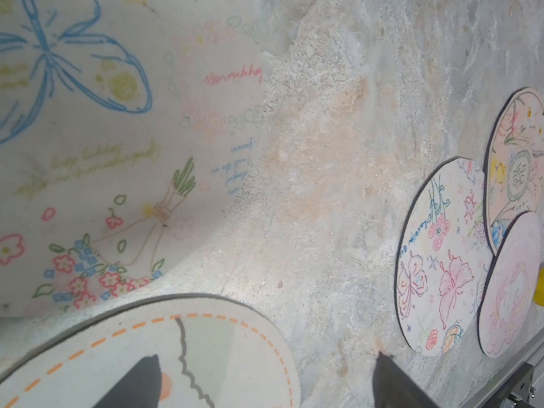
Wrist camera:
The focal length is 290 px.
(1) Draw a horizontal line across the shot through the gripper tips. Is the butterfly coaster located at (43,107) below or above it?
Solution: Above.
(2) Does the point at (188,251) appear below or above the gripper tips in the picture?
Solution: Above.
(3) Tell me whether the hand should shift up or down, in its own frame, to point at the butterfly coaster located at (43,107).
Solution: Up.
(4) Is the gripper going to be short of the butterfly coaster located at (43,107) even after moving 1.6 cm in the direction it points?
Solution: Yep.
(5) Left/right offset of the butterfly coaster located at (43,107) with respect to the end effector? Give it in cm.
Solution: Left by 7.8 cm.
